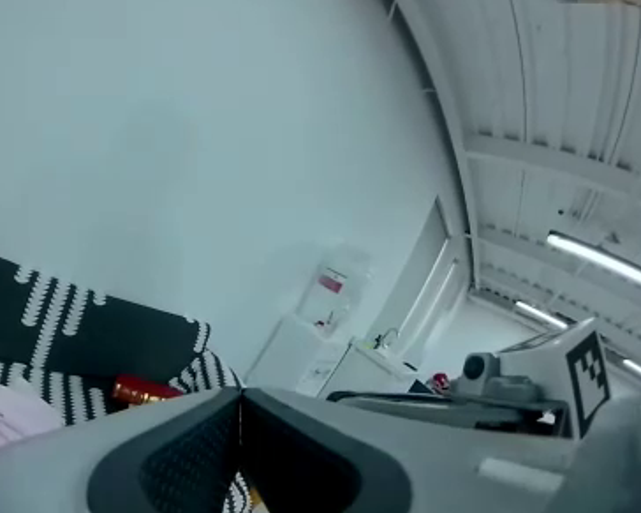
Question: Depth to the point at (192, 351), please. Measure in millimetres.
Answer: Around 1007mm.

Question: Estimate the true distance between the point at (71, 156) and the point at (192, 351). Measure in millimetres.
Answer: Around 890mm.

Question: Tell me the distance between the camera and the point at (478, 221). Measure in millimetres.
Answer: Around 3731mm.

